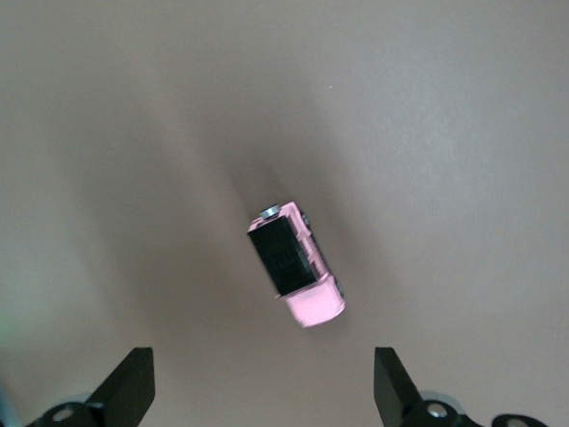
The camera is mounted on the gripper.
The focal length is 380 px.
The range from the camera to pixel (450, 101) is 34.3 centimeters.
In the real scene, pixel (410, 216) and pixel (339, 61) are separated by 16.5 centimeters, point to point.
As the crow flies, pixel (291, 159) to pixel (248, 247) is 10.7 centimeters.
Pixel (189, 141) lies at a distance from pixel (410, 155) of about 22.8 centimeters.
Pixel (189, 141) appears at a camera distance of 40.2 centimeters.
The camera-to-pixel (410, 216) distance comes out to 36.9 centimeters.
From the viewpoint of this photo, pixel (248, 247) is 41.1 centimeters away.
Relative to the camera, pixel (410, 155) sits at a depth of 35.8 centimeters.
